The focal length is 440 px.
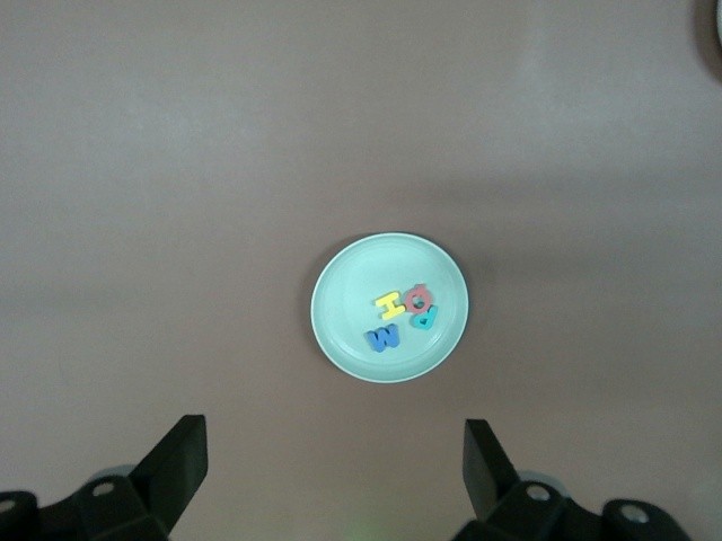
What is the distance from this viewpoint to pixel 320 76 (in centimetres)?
49.9

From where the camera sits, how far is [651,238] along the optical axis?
58.4 cm

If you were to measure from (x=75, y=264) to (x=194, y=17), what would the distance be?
0.321 metres

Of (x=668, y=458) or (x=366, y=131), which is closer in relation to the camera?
(x=366, y=131)

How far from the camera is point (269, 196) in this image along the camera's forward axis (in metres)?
0.528

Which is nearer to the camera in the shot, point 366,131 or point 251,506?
point 366,131

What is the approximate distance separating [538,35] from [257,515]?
74.5 cm

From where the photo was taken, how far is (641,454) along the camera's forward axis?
2.213 feet

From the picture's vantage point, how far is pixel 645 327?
0.619 m

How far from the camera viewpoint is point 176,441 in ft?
0.422

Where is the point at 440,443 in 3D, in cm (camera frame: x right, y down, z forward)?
(11.1, 24.6, 63.8)

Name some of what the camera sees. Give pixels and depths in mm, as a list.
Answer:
- mint plate (351,293): 565 mm

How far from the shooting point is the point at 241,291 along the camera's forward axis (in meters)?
0.556

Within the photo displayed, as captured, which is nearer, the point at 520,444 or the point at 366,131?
the point at 366,131

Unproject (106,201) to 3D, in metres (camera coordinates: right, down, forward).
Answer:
(-0.305, -0.088, 0.513)

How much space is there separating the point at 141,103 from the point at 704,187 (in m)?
0.710

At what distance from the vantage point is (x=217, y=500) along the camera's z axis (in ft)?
2.071

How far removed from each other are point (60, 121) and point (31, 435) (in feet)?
1.356
